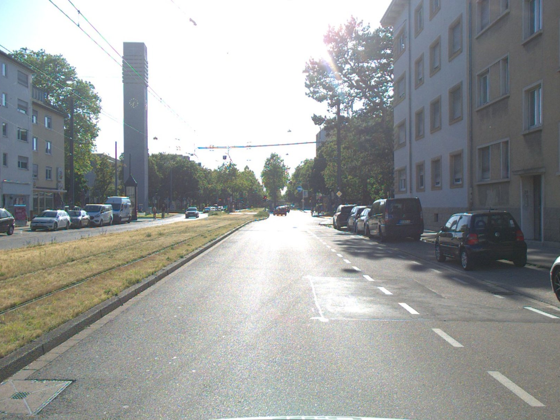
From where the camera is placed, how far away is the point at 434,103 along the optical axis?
3211 centimetres

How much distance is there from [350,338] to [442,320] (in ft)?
6.47

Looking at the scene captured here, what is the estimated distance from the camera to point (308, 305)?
928 cm

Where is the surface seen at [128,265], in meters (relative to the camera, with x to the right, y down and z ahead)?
(-3.71, 1.29, 13.90)

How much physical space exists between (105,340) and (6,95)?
2180 inches

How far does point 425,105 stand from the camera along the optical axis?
111ft

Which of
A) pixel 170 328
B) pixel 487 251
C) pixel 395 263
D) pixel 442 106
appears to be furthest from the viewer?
pixel 442 106

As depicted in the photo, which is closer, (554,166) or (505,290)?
(505,290)

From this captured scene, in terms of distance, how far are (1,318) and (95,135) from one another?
241 feet

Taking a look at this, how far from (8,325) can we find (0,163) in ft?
172

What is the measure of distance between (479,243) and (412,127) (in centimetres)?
2375

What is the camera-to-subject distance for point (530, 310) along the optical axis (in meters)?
9.16

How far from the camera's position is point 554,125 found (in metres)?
18.4

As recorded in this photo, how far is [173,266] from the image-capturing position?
45.5 ft

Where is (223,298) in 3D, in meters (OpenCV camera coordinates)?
(-0.99, 1.47, 9.95)

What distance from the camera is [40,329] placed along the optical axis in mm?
6676

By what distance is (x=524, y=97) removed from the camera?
67.6 ft

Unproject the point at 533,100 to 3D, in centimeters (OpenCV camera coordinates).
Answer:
(927, -381, 2050)

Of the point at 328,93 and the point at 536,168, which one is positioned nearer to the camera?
the point at 536,168

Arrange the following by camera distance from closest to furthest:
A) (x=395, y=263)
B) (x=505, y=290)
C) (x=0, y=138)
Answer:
(x=505, y=290) → (x=395, y=263) → (x=0, y=138)

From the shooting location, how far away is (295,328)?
7.45 m

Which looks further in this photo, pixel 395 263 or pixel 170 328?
pixel 395 263

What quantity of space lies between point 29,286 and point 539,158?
1671 centimetres
